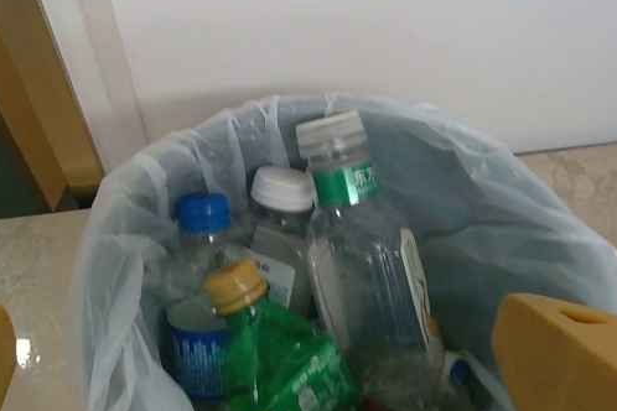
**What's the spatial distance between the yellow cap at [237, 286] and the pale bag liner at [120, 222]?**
6.8 cm

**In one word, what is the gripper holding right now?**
Nothing

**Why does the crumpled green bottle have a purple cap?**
Its cap is yellow-orange, not purple.

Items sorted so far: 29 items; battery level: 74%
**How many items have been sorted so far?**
29 items

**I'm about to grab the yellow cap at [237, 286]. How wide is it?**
2.8 cm

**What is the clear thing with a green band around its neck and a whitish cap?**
A plastic bottle

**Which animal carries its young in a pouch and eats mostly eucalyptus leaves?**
The koala carries its young in a pouch and eats mostly eucalyptus leaves.

